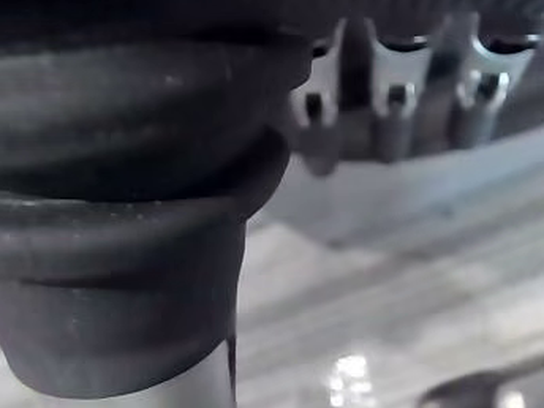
1. distance from camera to the point at (231, 3)? Answer in a sentence.
The camera is 4.8 cm from the point at (231, 3).
2. In three-dimensional space, how far apart are the point at (59, 200) and the point at (57, 226)? Tell me briefly.
Best guess: 0.4 cm.
3. What's the depth of the point at (212, 282) in this frame? Answer in a sentence.
It's roughly 7.8 cm from the lens.
4. Where along the depth axis is the point at (158, 299), counting from the camera? Answer in a sentence.
The depth is 7.5 cm.
